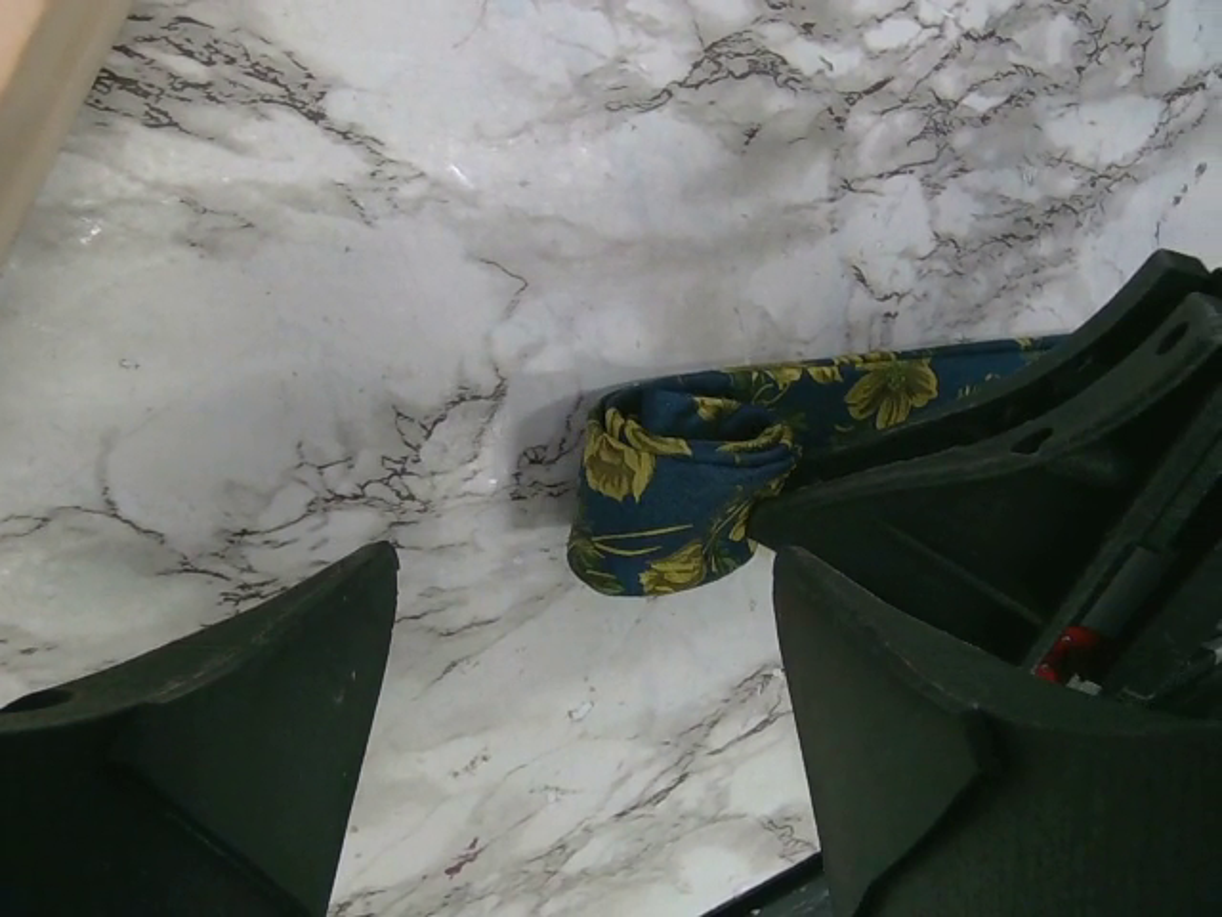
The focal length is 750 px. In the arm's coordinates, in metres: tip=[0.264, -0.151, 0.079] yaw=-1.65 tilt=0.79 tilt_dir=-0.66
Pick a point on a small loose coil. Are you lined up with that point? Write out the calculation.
Small loose coil: at (669, 488)
Where the gripper would land, going straight down: (476, 487)
Error right in the image ≈ 0.036 m
Error up in the image ≈ 0.005 m
Image right, in the arm's axes = (cos(yaw), sin(yaw)) = (cos(-1.65), sin(-1.65)) = (-0.079, -0.997)
Image up, in the arm's axes = (-sin(yaw), cos(yaw)) = (0.997, -0.079)
Move = error right × image right + error up × image up = 0.036 × (-0.079, -0.997) + 0.005 × (0.997, -0.079) = (0.002, -0.036) m
New position = tip + move = (0.264, -0.151) + (0.002, -0.036) = (0.266, -0.187) m
Distance to move = √(0.002² + (-0.036)²) = 0.036 m
Lined up (within 0.02 m)? 0.036 ≥ 0.02, so no
